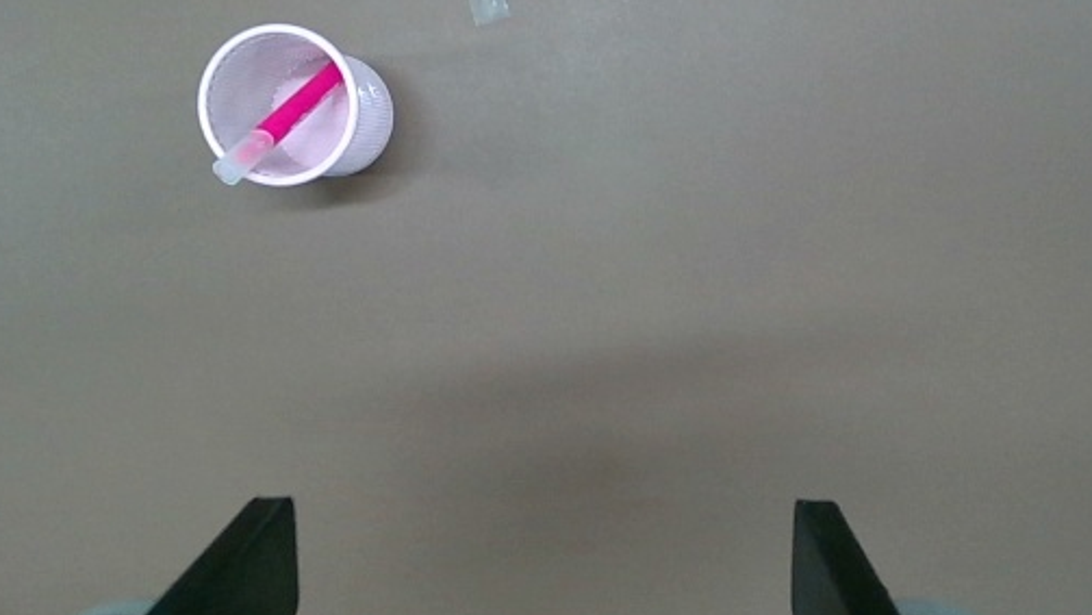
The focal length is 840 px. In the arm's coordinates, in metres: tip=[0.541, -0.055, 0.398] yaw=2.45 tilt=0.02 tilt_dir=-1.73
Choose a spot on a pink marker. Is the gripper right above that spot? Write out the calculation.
Pink marker: at (235, 164)
Where the gripper would land: (593, 251)
Error right in the picture ≈ -0.189 m
Error up in the picture ≈ 0.065 m
Picture right, in the arm's axes = (cos(yaw), sin(yaw)) = (cos(2.45), sin(2.45)) = (-0.770, 0.638)
Picture up, in the arm's axes = (-sin(yaw), cos(yaw)) = (-0.638, -0.770)
Move = error right · picture right + error up · picture up = -0.189 · (-0.770, 0.638) + 0.065 · (-0.638, -0.770) = (0.104, -0.171) m
Goal = tip + move = (0.541, -0.055) + (0.104, -0.171) = (0.645, -0.226) m
Distance to move = √(0.104² + (-0.171)²) = 0.200 m
Lined up (within 0.02 m)? 0.200 ≥ 0.02, so no
